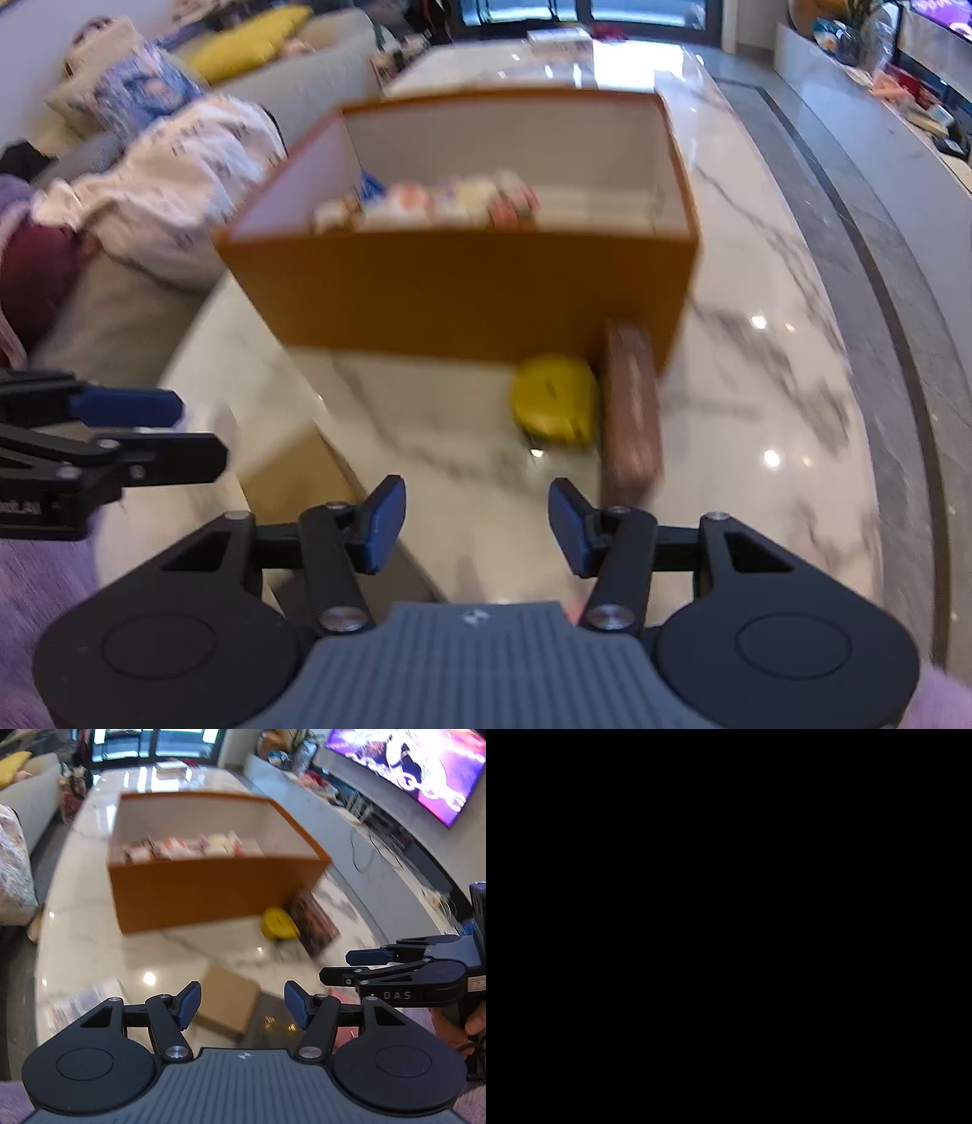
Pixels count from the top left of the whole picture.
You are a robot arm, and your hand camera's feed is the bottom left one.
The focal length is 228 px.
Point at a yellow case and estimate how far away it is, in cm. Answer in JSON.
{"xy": [279, 923], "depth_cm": 33.6}
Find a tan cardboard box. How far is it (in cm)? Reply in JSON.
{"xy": [227, 996], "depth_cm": 22.1}
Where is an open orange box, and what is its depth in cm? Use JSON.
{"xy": [194, 892], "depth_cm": 26.2}
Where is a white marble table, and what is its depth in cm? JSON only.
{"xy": [91, 941], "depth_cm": 25.5}
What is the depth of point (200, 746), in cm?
214.8
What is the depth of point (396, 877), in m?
0.98
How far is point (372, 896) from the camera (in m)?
1.15
